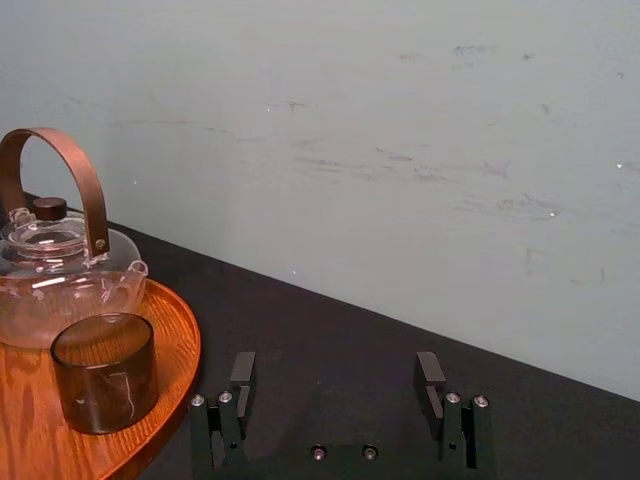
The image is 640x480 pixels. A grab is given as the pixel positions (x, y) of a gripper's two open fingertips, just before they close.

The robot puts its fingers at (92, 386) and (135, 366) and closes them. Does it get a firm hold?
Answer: No

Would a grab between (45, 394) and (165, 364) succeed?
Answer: Yes

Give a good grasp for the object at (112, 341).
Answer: [[38, 390], [169, 359]]

